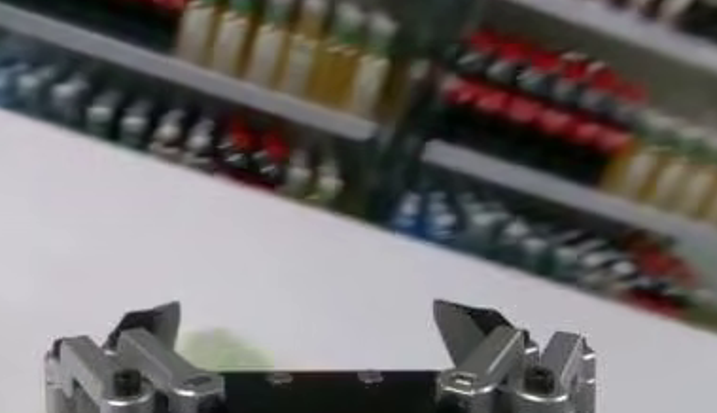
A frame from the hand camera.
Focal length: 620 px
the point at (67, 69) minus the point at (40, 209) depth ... 89 cm
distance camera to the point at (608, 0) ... 130 cm
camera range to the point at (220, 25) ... 117 cm
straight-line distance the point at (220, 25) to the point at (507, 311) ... 86 cm
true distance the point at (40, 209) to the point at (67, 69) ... 104 cm
